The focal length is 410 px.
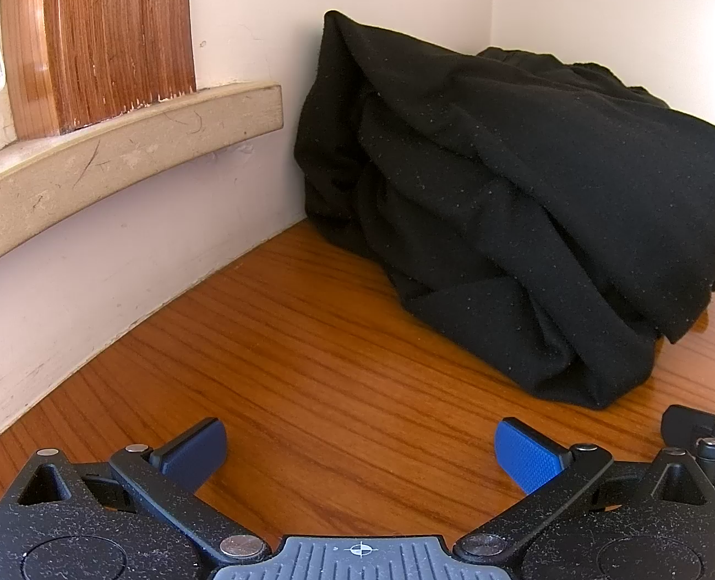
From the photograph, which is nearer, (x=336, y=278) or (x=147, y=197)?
(x=147, y=197)

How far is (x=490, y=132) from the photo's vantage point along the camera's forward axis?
0.149 meters

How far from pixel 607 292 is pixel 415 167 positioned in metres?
0.093

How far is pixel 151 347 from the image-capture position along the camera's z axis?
17.3cm

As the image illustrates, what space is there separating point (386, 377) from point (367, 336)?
0.084ft

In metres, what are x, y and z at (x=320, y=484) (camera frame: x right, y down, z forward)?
(-0.012, 0.062, 0.121)

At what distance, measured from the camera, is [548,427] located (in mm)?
137

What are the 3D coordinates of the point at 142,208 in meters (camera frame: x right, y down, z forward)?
(-0.106, -0.042, 0.181)

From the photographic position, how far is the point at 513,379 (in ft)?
0.507

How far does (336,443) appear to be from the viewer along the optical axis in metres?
0.134

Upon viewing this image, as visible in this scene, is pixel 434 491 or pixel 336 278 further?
pixel 336 278

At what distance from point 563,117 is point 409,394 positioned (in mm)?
123

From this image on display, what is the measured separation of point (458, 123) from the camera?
0.157m

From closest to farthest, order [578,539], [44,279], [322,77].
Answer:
[578,539], [44,279], [322,77]

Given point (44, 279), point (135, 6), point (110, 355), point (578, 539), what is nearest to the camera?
point (578, 539)

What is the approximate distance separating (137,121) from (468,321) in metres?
0.147

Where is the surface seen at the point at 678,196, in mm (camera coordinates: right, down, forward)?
(116, -37, 113)

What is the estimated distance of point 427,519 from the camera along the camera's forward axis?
11.0 cm

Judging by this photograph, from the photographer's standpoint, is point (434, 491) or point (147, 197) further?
point (147, 197)

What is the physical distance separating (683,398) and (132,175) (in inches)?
9.78

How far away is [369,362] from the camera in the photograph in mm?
166

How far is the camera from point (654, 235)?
0.383 ft

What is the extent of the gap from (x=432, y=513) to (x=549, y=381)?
0.241 ft
